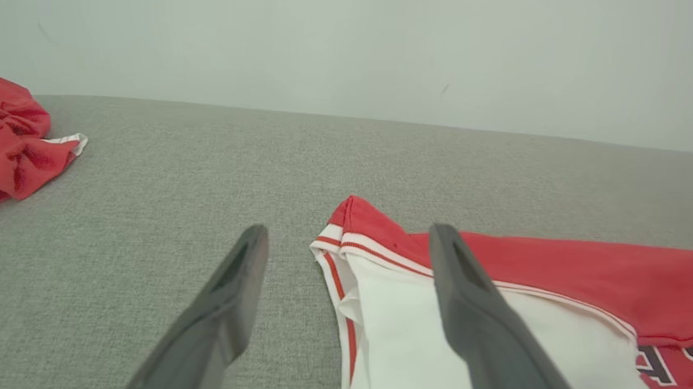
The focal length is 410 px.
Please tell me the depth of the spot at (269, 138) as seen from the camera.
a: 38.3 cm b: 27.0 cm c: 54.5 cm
a: 38.3 cm
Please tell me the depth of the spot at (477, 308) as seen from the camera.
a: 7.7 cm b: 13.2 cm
a: 7.7 cm
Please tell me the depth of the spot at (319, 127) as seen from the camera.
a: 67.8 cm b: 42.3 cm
b: 42.3 cm
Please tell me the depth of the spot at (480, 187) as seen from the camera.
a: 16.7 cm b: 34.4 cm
b: 34.4 cm
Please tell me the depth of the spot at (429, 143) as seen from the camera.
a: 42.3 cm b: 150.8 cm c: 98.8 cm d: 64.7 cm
a: 42.3 cm
